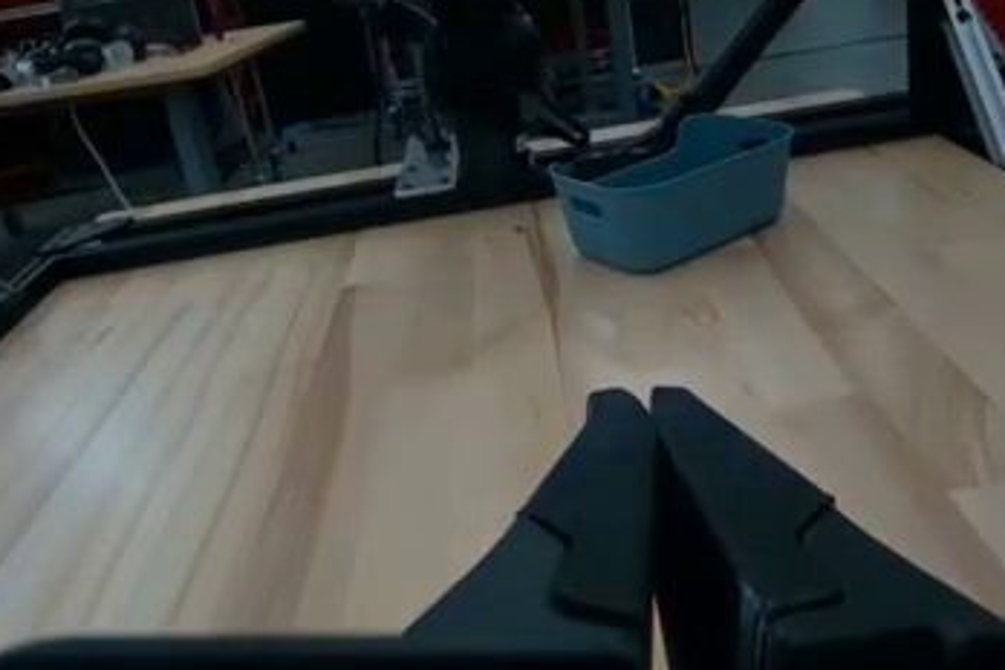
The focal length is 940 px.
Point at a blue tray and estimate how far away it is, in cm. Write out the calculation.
Pixel: (685, 200)
Endpoints: (570, 232), (790, 152)
Span in the image = √((790 - 570)² + (232 - 152)²) = 234 px
True span ≈ 15.5 cm
Distance = focal length · true span / span in the image = 940 · 15.5 / 234 = 62.3 cm
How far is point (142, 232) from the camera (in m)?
0.79
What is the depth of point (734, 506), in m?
0.08
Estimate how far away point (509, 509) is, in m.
0.39
